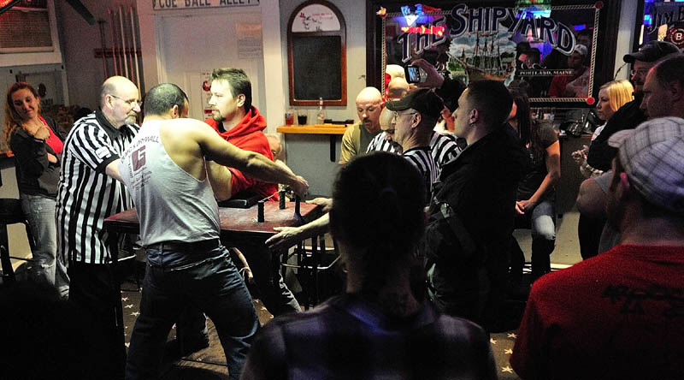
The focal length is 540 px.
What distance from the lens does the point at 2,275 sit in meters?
4.61

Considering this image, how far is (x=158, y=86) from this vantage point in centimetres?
272

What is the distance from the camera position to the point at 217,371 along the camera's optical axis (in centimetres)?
346

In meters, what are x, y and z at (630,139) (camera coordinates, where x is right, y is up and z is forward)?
(0.69, 0.12, 1.30)

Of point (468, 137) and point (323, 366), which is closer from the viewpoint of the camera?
point (323, 366)

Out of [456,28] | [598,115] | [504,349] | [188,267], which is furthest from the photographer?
[456,28]

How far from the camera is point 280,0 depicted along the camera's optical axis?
5.83 m

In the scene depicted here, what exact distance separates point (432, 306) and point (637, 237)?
503 mm

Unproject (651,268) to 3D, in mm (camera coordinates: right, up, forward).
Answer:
(685, -173, 1207)

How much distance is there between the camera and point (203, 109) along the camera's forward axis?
6.48m

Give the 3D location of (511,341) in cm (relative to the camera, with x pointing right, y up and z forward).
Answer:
(120, -107, 384)

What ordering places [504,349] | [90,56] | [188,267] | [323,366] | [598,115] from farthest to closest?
1. [90,56]
2. [598,115]
3. [504,349]
4. [188,267]
5. [323,366]

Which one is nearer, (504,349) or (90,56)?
(504,349)

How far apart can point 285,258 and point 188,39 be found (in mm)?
3358

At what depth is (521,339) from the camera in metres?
1.37

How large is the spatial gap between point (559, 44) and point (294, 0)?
2.72 m

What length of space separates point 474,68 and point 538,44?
2.09 ft

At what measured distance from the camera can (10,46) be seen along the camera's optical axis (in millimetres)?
5609

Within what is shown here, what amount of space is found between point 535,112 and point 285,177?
346 cm

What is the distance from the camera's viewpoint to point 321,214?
327 centimetres

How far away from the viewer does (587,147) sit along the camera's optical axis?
442cm

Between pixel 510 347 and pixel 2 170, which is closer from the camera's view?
pixel 510 347

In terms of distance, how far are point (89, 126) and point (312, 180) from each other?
3.08 m
